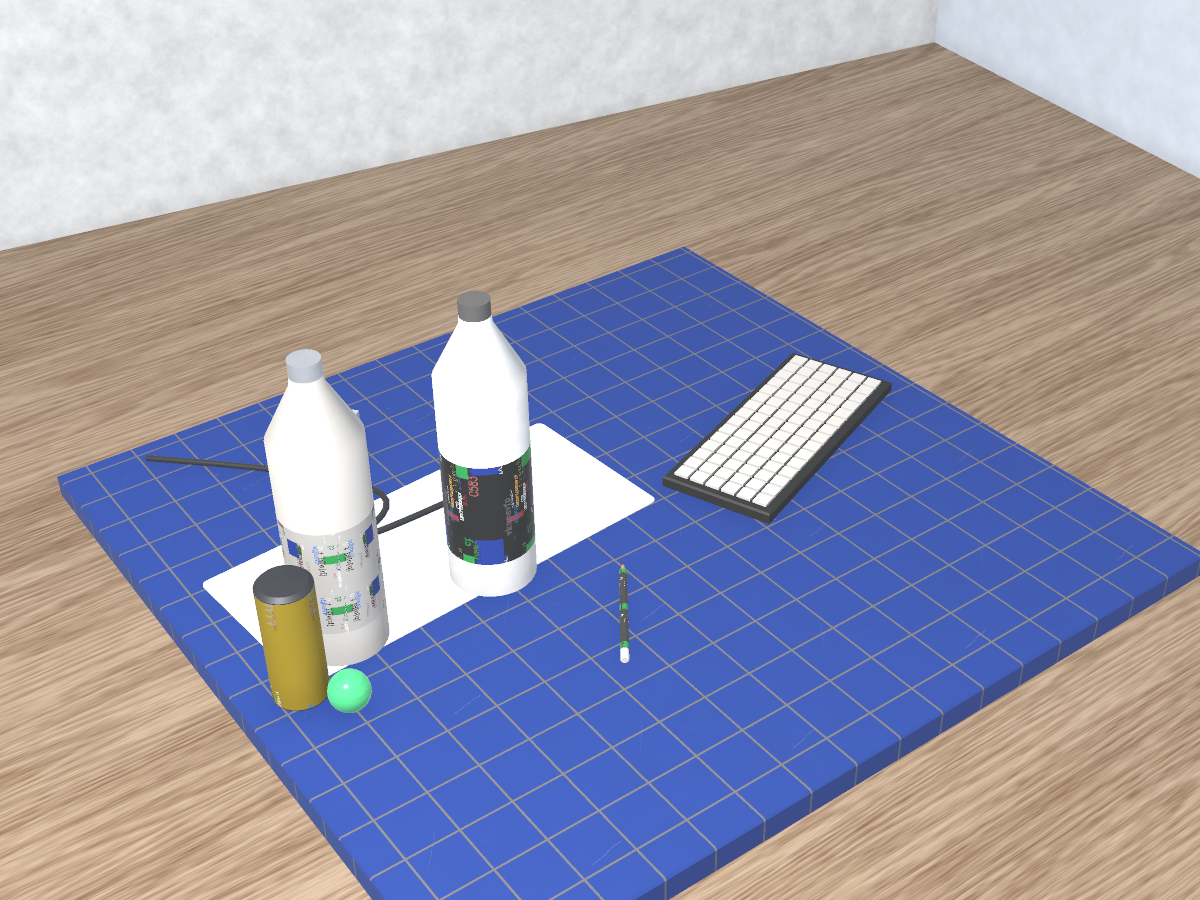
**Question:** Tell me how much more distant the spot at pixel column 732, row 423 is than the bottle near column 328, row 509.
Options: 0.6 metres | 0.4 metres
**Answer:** 0.4 metres

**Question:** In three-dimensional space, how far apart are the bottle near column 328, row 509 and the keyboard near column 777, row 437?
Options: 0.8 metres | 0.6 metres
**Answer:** 0.6 metres

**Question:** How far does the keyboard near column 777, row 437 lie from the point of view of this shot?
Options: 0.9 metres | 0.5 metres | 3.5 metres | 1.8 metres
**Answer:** 1.8 metres

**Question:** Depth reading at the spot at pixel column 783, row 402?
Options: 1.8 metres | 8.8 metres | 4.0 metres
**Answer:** 1.8 metres

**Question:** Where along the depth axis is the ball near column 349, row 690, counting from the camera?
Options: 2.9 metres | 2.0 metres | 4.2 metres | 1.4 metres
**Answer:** 1.4 metres

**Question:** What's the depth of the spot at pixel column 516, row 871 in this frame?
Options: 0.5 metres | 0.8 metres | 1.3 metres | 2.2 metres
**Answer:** 1.3 metres

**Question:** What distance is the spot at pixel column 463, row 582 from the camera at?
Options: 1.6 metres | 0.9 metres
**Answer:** 1.6 metres

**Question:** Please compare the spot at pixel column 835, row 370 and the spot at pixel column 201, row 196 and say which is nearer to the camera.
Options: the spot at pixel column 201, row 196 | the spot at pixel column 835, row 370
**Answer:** the spot at pixel column 835, row 370

